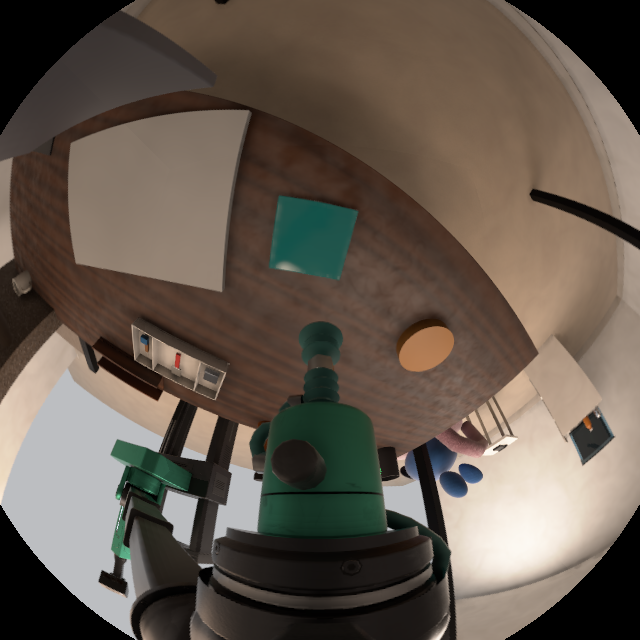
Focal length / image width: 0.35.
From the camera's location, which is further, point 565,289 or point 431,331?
point 565,289

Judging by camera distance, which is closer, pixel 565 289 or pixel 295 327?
pixel 295 327

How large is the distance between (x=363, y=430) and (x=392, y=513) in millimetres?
31

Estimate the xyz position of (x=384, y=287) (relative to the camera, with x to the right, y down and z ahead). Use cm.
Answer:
(10.5, -5.3, 35.0)

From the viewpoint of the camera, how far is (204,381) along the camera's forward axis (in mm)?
486

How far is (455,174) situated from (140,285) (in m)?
1.333

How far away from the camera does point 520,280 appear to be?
113.7cm

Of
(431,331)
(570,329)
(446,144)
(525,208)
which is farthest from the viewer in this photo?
(570,329)

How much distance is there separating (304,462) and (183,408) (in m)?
1.382

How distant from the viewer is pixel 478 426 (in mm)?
2452

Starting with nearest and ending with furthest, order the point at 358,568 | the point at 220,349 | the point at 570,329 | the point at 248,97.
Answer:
1. the point at 358,568
2. the point at 220,349
3. the point at 248,97
4. the point at 570,329

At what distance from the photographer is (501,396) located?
79.19 inches

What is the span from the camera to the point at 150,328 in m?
0.380

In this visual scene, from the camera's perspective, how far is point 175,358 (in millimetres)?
433

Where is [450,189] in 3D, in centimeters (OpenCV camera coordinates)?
(66.9, -66.9, 86.6)

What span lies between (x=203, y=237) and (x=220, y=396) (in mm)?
419

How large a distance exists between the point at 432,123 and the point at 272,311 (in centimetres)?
115.7

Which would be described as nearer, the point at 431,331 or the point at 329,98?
the point at 431,331

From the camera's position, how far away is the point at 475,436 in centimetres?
112.5

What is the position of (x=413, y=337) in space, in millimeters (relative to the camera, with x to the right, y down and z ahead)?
(170, 32, 379)

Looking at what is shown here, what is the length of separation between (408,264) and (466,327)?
0.211m

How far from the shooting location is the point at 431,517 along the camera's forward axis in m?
0.651

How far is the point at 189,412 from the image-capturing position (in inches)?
42.89
